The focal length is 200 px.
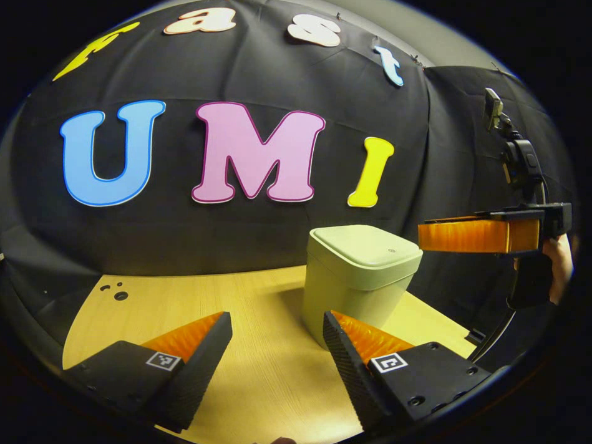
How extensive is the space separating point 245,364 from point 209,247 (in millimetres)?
393

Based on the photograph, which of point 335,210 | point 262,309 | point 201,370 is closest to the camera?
point 201,370

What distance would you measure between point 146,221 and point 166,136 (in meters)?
0.27

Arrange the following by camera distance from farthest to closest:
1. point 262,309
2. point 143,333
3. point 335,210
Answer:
1. point 335,210
2. point 262,309
3. point 143,333

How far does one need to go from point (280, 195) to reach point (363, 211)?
34.7 centimetres

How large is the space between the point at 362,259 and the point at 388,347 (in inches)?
8.62

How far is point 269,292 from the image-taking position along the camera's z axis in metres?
0.59

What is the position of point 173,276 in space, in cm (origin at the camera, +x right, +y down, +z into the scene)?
(-42.2, 21.5, 57.4)

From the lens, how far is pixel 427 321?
46.7 centimetres

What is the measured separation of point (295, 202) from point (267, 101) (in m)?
0.34

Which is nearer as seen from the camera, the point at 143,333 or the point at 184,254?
the point at 143,333

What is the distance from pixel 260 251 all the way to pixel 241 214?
0.17 m

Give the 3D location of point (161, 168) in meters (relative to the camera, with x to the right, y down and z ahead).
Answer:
(-0.328, -0.154, 0.396)

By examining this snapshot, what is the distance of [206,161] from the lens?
1.435ft

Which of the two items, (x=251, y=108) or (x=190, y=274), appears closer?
(x=251, y=108)

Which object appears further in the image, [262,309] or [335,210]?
[335,210]

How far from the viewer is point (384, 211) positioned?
0.79 m

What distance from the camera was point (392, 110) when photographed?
571 mm

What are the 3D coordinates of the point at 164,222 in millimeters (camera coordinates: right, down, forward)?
(-360, 1, 468)

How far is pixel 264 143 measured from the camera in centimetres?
47.4

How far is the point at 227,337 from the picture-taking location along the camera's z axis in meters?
0.12

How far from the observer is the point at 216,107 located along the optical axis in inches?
14.87

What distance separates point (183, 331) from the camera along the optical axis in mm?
97
